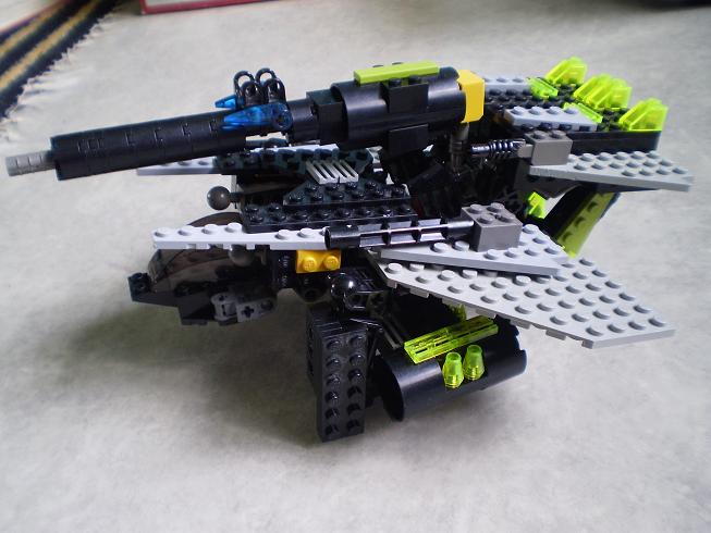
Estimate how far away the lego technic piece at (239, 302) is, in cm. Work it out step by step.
Endpoints: (212, 308), (276, 297)
Real size ≈ 2.4 cm
Size in the image = √((276 - 212)² + (308 - 297)²) = 65 px
Focal length ≈ 740 px
Distance = focal length · real size / size in the image = 740 · 2.4 / 65 = 27.3 cm
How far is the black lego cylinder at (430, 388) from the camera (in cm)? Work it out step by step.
Endpoints: (379, 392), (518, 339)
Real size ≈ 5.3 cm
Size in the image = √((518 - 379)² + (392 - 339)²) = 149 px
Distance = focal length · real size / size in the image = 740 · 5.3 / 149 = 26.3 cm
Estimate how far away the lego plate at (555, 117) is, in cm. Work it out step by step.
Endpoints: (505, 120), (594, 120)
Real size ≈ 3.5 cm
Size in the image = 594 - 505 = 89 px
Distance = focal length · real size / size in the image = 740 · 3.5 / 89 = 29.1 cm
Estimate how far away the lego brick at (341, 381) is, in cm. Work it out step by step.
Endpoints: (328, 305), (328, 441)
Real size ≈ 5.0 cm
Size in the image = 441 - 305 = 136 px
Distance = focal length · real size / size in the image = 740 · 5.0 / 136 = 27.2 cm
